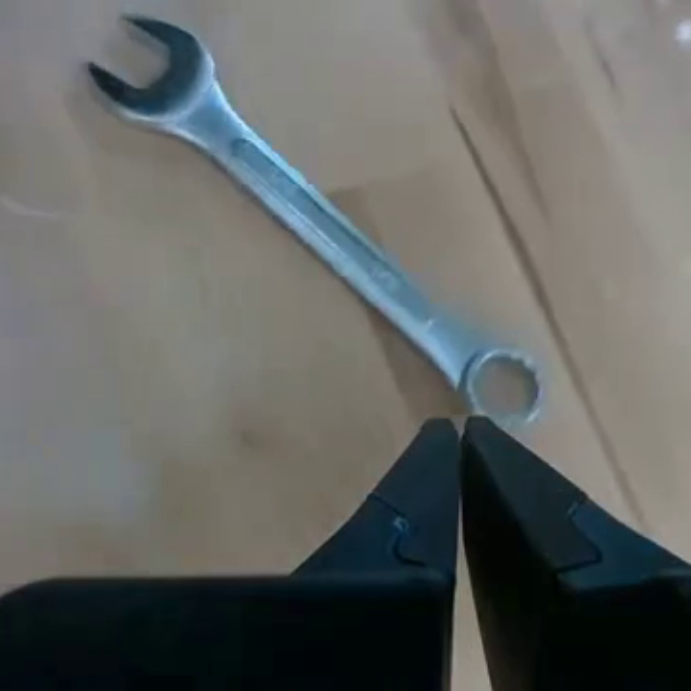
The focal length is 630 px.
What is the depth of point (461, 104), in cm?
16.8
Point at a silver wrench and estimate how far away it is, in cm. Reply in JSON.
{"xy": [181, 106], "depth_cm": 14.3}
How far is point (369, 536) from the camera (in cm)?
6.5
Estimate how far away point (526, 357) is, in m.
0.16
